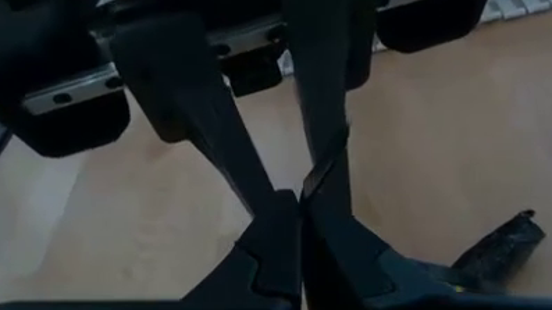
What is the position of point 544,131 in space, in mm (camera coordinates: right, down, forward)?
(135, -12, 234)

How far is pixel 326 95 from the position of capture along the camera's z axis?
5.79 inches

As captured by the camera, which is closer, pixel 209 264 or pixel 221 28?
pixel 221 28

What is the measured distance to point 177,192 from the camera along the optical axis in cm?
29.8

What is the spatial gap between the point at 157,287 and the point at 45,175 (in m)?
0.19

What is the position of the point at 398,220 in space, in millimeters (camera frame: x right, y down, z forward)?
(60, 32, 227)

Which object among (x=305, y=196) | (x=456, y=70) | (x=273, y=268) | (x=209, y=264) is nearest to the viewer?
(x=273, y=268)

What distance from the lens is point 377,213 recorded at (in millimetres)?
234

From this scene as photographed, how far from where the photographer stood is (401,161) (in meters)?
0.25

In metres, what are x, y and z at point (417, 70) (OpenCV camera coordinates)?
(0.094, -0.057, 0.303)

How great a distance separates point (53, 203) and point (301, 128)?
0.649 ft

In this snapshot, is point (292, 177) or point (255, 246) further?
point (292, 177)

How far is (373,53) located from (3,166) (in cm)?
34.5

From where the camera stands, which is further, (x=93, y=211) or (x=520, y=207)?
(x=93, y=211)

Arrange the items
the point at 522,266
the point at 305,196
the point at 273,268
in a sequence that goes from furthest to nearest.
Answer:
the point at 522,266 > the point at 305,196 > the point at 273,268

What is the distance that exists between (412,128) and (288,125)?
0.08 metres

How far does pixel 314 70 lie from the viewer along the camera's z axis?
0.15 m

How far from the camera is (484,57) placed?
0.29 metres

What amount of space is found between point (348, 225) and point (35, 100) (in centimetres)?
11.5

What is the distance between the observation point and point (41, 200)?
347 millimetres

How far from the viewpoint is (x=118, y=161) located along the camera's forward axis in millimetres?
348

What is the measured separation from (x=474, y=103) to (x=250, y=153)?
0.17 meters

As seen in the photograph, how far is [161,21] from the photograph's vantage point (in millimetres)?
143
